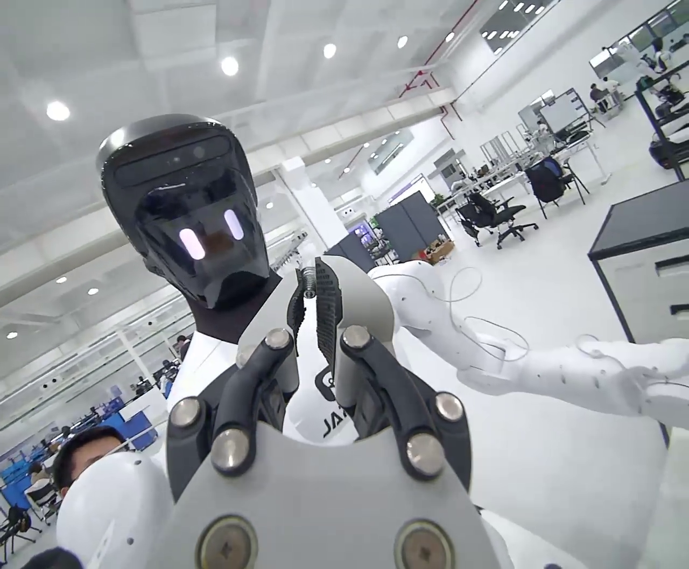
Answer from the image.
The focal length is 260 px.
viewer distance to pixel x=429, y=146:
5.8 meters.
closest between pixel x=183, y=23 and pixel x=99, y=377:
Pixel x=183, y=23.
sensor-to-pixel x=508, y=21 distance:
4.2 meters.
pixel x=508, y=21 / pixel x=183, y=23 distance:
5.4 meters.
